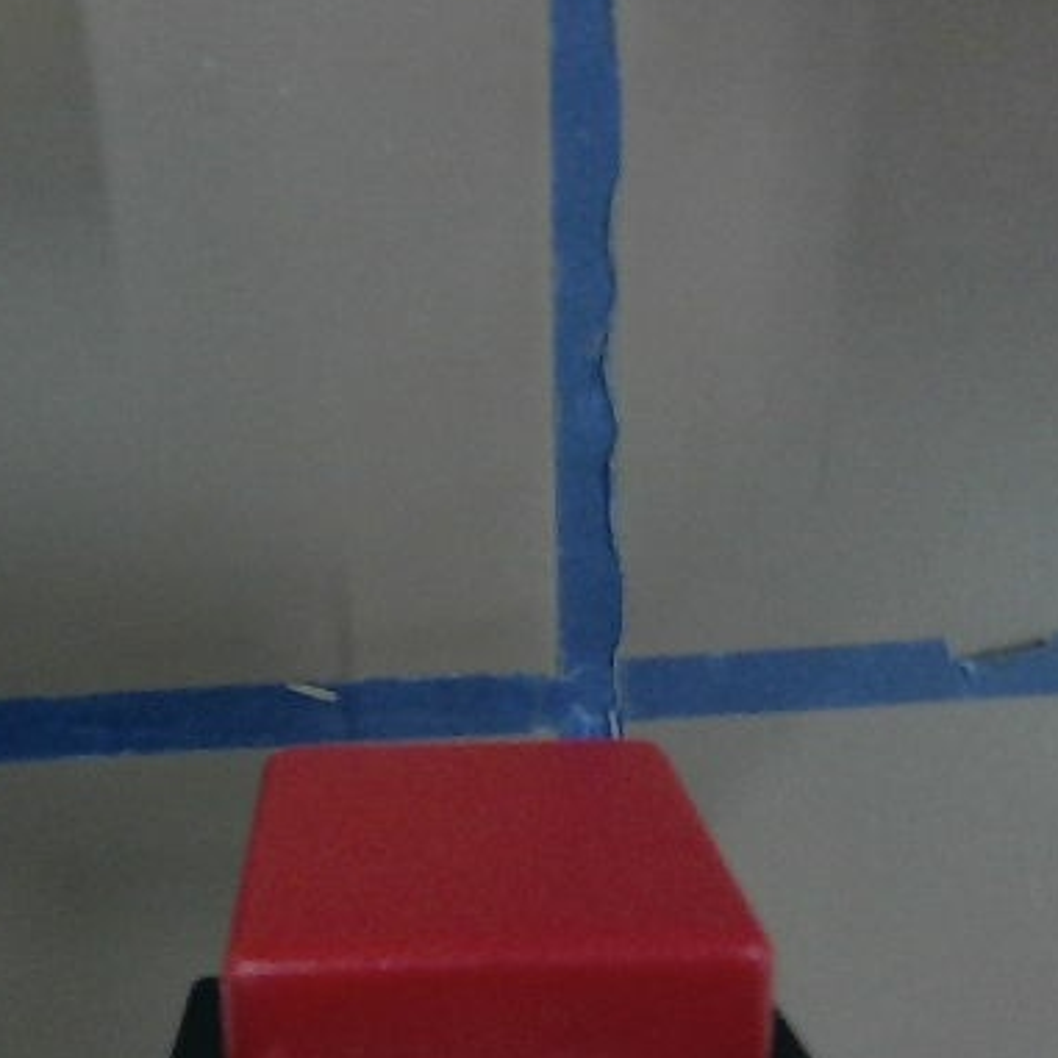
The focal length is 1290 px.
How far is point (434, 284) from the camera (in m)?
0.186
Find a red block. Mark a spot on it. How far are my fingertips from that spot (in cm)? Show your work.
Where the fingertips would meet: at (471, 1044), depth ≈ 16.0 cm
Red block: at (495, 981), depth ≈ 11.4 cm
Forward = object depth − fingertip depth = 11.4 − 16.0 = -4.6 cm
Right of the fingertips ≈ -0.1 cm
Down from the fingertips ≈ -2.2 cm
Total distance = √(forward² + right² + down²) = √((-4.6)² + (-0.1)² + (-2.2)²) = 5.1 cm
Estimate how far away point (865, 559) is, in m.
0.196
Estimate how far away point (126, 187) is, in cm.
18.2
